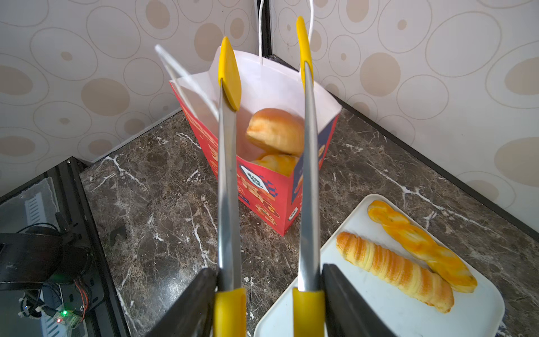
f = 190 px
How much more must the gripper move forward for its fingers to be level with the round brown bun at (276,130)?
7.2 inches
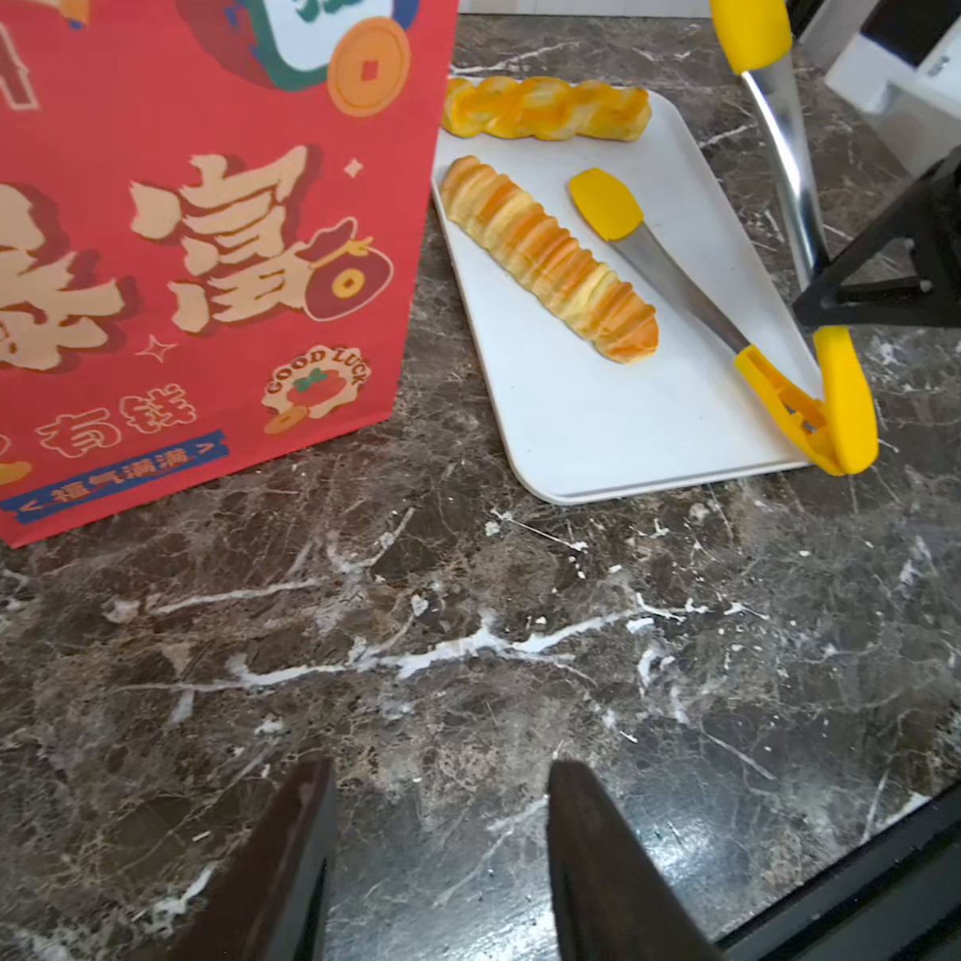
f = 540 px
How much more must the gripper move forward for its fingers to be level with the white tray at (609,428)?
11.1 inches
